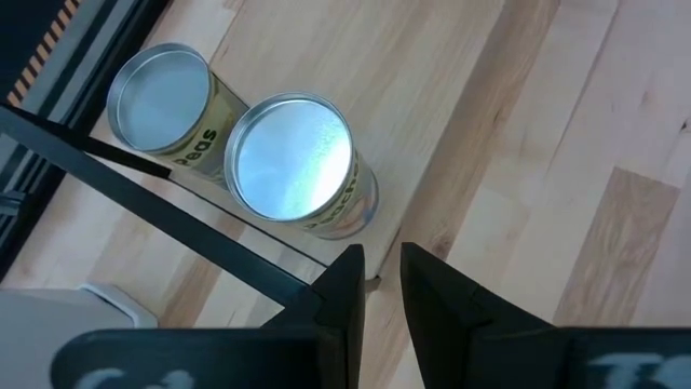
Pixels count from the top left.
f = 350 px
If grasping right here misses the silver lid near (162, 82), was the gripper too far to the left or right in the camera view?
right
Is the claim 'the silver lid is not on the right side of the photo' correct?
yes
